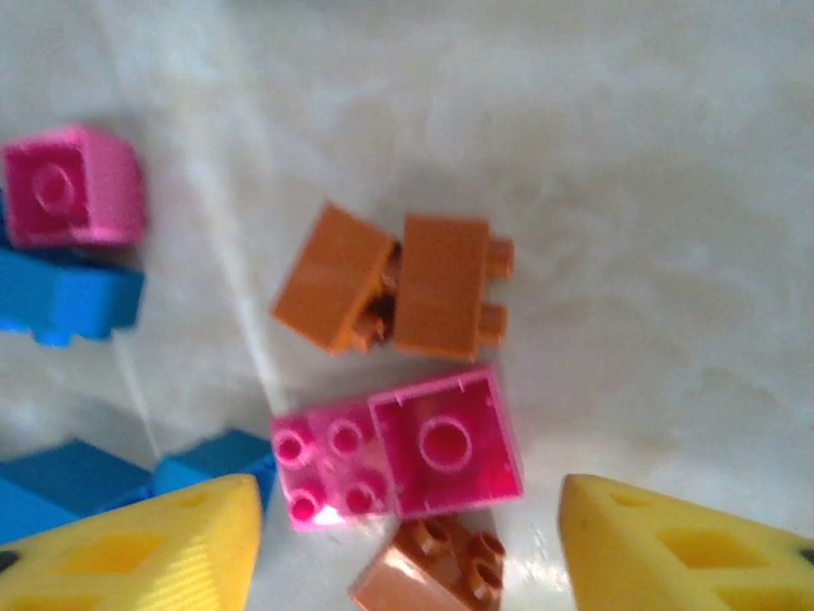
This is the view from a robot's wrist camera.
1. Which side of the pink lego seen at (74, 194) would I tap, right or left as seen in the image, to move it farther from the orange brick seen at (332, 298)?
right
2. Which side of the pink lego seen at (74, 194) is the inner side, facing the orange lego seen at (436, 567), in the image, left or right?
right
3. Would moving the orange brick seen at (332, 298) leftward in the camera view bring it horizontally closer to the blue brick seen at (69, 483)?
yes
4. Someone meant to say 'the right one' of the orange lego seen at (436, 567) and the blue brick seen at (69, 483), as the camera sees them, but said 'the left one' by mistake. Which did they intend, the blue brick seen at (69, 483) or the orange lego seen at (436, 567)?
the orange lego
